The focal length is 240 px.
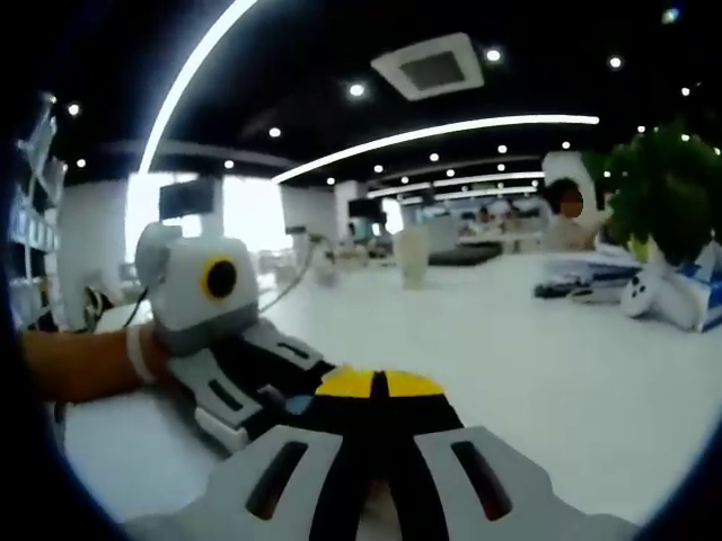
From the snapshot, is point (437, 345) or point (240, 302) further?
point (437, 345)

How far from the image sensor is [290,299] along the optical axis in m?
0.523

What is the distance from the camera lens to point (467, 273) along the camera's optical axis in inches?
24.48

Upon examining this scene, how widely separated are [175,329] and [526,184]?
21.505 feet

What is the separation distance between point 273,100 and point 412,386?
3.658 meters

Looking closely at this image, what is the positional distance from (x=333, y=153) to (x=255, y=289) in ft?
16.761

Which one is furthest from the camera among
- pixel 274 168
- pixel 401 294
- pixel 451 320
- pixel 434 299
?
pixel 274 168

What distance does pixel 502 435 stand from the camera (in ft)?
0.326

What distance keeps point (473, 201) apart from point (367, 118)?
3.245 metres

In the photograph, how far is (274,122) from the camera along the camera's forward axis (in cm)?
316.0

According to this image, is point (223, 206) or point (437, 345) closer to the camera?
point (437, 345)

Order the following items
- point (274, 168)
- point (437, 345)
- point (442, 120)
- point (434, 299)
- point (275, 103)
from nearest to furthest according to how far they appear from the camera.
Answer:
1. point (437, 345)
2. point (434, 299)
3. point (275, 103)
4. point (442, 120)
5. point (274, 168)

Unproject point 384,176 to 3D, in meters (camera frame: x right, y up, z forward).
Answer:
(0.229, 2.154, 5.733)

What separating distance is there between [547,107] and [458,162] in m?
2.764

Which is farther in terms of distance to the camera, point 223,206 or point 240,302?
point 223,206

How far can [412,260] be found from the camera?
51.0cm

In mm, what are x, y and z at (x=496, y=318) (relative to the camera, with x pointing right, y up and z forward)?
(162, -74, 285)

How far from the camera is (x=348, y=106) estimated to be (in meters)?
3.031

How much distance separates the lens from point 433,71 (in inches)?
75.97

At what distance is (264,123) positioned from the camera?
3.102 meters

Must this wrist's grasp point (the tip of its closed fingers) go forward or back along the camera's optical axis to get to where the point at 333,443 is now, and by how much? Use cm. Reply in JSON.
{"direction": "back", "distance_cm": 7.6}

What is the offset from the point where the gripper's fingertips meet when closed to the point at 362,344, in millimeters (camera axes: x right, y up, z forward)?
(-25, -38, 136)

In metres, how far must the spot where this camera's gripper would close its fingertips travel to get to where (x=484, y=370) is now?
0.103

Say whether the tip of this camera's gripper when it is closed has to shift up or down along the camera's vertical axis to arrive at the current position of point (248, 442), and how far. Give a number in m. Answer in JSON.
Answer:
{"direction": "down", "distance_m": 0.032}

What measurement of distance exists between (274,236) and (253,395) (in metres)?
5.378

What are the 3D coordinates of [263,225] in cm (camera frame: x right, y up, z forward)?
(-241.2, 79.3, 476.6)

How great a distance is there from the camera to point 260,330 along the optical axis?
15.3 cm
